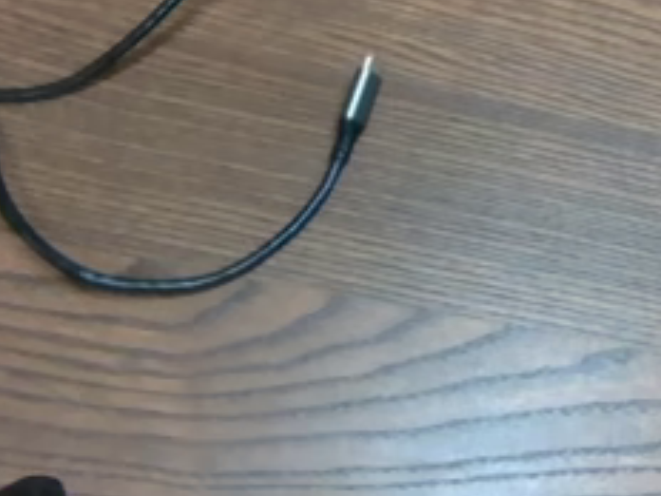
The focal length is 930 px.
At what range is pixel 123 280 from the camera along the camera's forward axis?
34.8 cm

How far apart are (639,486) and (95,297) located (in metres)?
0.205

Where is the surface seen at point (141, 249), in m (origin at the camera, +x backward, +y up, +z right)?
(-0.356, 0.000, -0.066)

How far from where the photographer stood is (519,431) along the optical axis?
33.1 cm

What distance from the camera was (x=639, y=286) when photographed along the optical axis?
1.139 ft

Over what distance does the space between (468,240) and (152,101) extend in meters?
0.132

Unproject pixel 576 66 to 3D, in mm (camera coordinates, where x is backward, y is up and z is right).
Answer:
(-377, 76, 103)

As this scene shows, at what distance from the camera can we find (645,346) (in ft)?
1.115

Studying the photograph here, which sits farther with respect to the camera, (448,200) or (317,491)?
(448,200)

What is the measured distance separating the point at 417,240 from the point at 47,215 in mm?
132

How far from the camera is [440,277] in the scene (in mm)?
350

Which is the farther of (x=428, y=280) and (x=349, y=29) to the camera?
(x=349, y=29)

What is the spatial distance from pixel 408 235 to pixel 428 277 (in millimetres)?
18

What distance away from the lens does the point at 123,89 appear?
0.375 m

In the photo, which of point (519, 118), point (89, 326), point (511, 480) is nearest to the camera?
point (511, 480)

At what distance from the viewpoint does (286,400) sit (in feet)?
1.107

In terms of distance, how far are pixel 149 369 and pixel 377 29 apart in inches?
6.25

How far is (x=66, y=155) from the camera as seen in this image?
1.206ft

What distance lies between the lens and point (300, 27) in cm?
38.4

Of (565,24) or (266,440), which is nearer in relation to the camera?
(266,440)

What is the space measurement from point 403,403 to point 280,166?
0.101 metres

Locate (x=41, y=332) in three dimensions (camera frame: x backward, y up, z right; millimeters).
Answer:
(-347, -28, -96)

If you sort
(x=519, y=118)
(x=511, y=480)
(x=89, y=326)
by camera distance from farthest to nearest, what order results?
(x=519, y=118)
(x=89, y=326)
(x=511, y=480)
